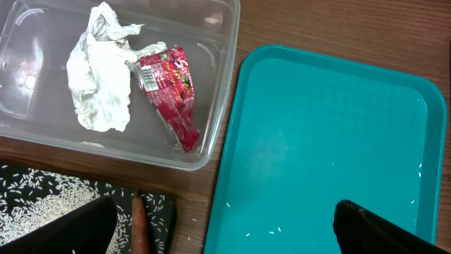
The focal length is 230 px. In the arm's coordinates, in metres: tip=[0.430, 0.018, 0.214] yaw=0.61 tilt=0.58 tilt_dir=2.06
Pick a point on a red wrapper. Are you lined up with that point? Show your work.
Red wrapper: pixel (163, 73)
Where the gripper would land: (212, 172)
Gap right in the image: about -0.064 m
Gap up in the image: about 0.127 m
Image right, in the arm's axes = (cos(yaw), sin(yaw)) = (cos(0.61), sin(0.61)) = (0.820, 0.573)
Image up, in the arm's axes = (-sin(yaw), cos(yaw)) = (-0.573, 0.820)
Move = gap right * image right + gap up * image up = -0.064 * (0.820, 0.573) + 0.127 * (-0.573, 0.820) = (-0.125, 0.067) m
Goal = tip + move = (0.430, 0.018) + (-0.125, 0.067) = (0.305, 0.085) m
Length of the move = sqrt((-0.125)^2 + 0.067^2) = 0.142 m
Lined up (within 0.02 m)? 0.142 >= 0.02, so no
